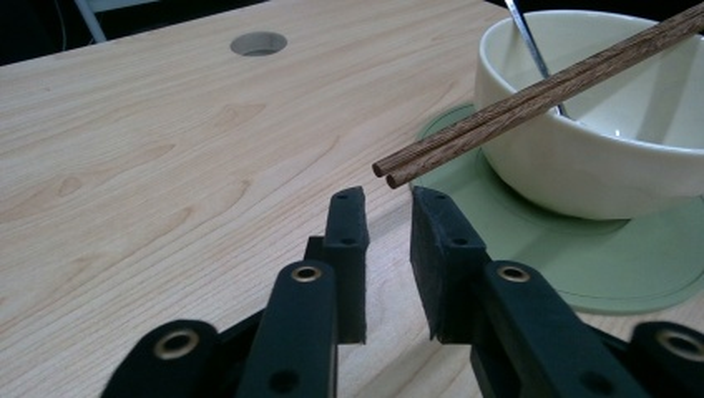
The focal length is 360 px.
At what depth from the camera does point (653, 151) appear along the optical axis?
0.118m

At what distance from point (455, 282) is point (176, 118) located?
231 millimetres

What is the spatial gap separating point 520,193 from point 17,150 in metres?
0.293

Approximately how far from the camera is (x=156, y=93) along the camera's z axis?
0.264 metres

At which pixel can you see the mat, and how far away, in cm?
[630,249], 17.0 cm

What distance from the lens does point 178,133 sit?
233 mm

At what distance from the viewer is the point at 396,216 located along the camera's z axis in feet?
0.617

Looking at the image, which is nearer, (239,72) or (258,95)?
(258,95)

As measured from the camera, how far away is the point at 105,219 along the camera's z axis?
0.184 m

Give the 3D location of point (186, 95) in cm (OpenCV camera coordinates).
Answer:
(-12.1, -7.6, 26.2)

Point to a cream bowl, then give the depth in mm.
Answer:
(598, 156), 128 mm

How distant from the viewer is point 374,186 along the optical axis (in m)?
0.202

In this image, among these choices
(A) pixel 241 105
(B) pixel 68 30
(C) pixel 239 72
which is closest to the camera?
(A) pixel 241 105

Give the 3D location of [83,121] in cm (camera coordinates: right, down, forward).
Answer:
(-18.0, -5.2, 23.9)

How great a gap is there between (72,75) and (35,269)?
0.622 feet

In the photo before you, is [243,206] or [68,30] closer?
[243,206]

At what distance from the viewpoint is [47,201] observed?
192mm

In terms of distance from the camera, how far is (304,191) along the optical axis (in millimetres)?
199

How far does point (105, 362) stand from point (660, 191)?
21.9cm
